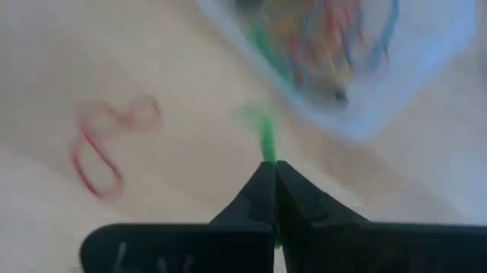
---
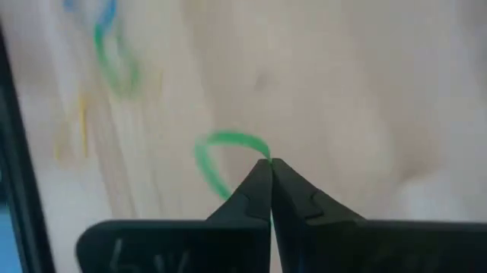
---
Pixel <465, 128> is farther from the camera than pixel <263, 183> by 122 mm.
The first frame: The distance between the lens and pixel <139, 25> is 227 mm.
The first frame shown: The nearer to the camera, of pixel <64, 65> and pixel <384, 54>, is pixel <64, 65>.
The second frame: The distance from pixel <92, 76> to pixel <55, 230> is 149 mm.
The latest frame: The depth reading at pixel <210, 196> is 218 mm.
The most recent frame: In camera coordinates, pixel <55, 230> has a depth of 227 mm.
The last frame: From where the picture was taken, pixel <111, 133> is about 228 mm away.
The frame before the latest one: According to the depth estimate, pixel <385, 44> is 256 mm from the camera.
